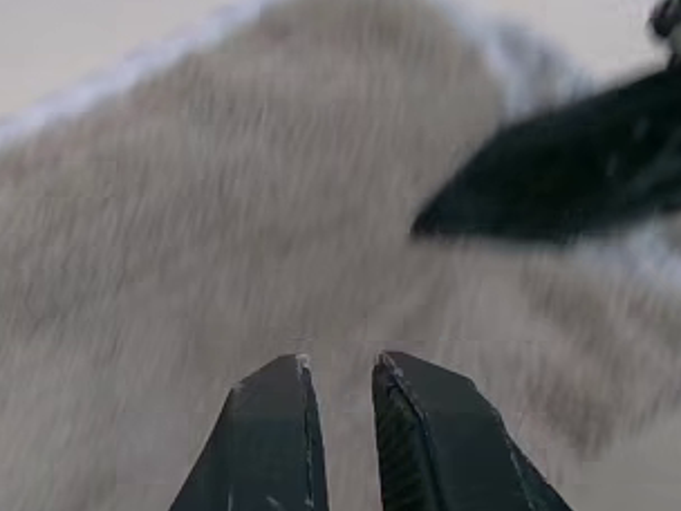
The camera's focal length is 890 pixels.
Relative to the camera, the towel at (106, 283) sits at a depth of 18.0 centimeters.
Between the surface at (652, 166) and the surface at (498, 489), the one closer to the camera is the surface at (498, 489).
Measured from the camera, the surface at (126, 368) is 17.2 centimeters away.
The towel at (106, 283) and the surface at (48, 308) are 1.3 centimeters apart.
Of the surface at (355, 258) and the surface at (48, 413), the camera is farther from the surface at (355, 258).
